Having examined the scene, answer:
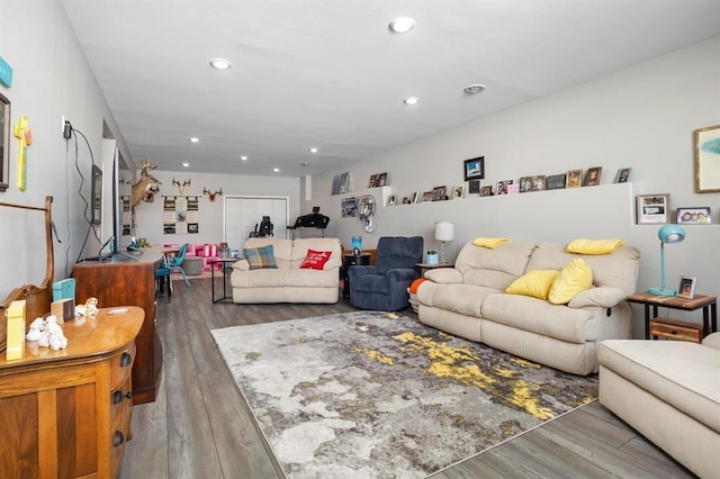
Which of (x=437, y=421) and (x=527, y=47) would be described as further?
(x=527, y=47)

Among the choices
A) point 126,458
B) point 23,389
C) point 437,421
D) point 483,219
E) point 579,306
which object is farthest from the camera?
point 483,219

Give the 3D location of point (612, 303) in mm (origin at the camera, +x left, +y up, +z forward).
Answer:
(-1863, -469, 2744)

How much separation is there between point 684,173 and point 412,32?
2.49 metres

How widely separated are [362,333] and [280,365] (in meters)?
1.10

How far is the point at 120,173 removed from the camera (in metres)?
6.64

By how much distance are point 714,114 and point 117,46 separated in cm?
461

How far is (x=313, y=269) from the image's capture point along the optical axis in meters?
5.48

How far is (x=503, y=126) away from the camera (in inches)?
178

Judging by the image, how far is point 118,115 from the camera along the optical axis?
4.50 m

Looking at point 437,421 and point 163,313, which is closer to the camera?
point 437,421

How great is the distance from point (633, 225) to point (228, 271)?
684 cm

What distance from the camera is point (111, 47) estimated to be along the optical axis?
2852mm

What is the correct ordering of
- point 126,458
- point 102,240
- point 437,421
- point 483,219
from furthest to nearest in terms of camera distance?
point 483,219
point 102,240
point 437,421
point 126,458

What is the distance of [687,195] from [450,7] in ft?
8.02

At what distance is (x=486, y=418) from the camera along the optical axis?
82.1 inches

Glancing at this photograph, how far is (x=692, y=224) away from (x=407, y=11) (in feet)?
8.97

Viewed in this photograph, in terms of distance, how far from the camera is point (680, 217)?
3025 mm

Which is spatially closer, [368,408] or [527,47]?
[368,408]

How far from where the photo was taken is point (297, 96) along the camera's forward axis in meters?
3.98

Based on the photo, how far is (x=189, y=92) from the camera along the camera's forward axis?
150 inches

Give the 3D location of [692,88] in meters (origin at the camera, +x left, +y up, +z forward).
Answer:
(-2.67, 1.22, 2.99)

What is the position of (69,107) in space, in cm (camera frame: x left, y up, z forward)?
(193, 88, 247)
